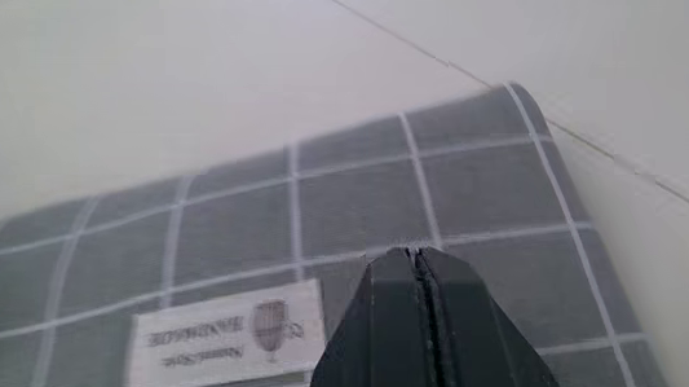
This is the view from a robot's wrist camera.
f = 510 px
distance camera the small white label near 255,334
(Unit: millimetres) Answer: 132 mm.
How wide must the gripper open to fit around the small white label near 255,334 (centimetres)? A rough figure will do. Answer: 2 cm.
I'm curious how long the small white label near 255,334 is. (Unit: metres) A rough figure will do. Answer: 0.05 m.
